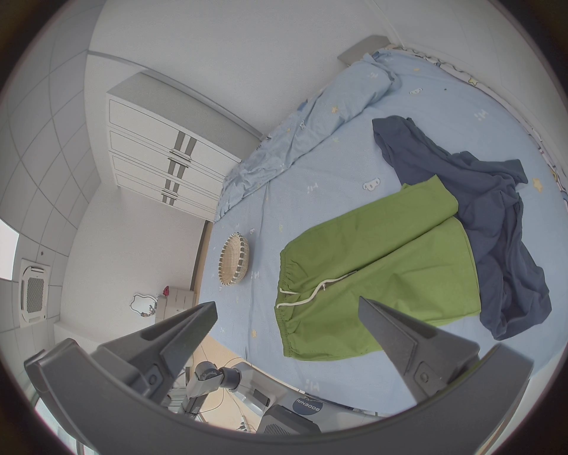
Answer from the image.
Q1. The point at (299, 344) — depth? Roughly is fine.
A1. approximately 14 in

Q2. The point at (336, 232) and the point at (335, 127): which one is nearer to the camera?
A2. the point at (336, 232)

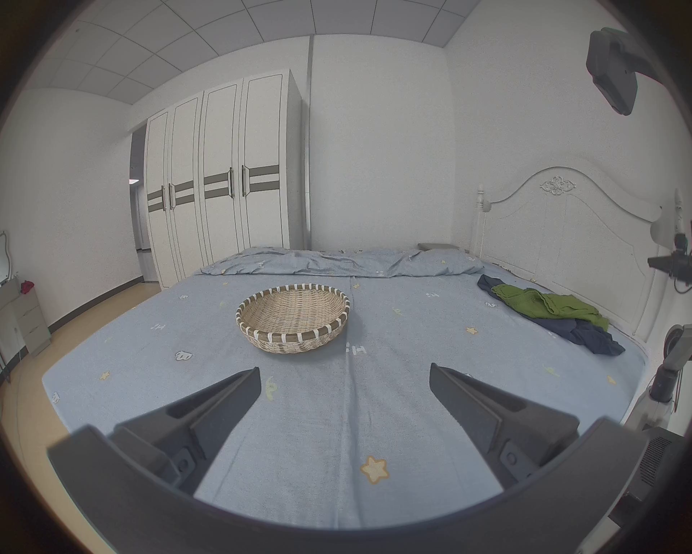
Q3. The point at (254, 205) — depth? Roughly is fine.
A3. approximately 51 in

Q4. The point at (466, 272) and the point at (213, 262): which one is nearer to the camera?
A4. the point at (466, 272)

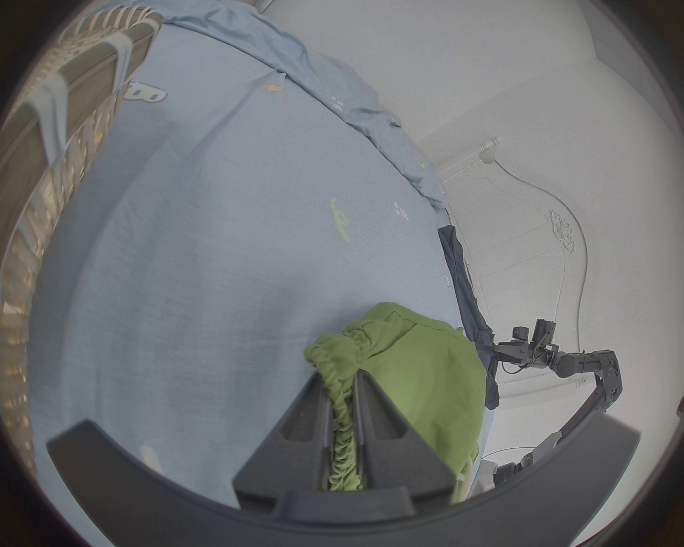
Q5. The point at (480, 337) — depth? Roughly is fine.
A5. approximately 19 in

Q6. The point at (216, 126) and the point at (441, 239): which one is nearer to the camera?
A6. the point at (216, 126)

